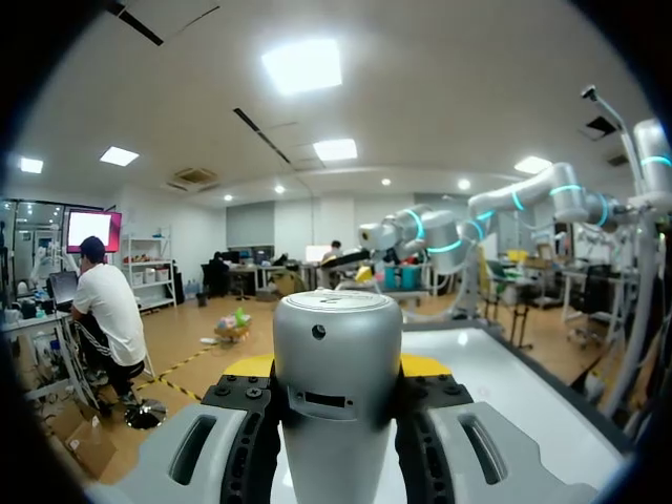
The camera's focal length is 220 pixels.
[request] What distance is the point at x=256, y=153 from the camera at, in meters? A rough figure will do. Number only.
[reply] 3.0
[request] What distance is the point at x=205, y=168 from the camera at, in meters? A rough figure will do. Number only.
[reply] 3.1
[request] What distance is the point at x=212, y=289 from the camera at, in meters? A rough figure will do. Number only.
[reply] 4.9
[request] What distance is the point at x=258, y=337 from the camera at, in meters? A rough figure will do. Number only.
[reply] 2.5
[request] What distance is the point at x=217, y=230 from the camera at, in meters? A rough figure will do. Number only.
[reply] 5.4
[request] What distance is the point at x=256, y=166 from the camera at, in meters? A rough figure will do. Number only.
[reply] 3.5
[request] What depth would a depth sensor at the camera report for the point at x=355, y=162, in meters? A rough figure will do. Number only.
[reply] 3.7
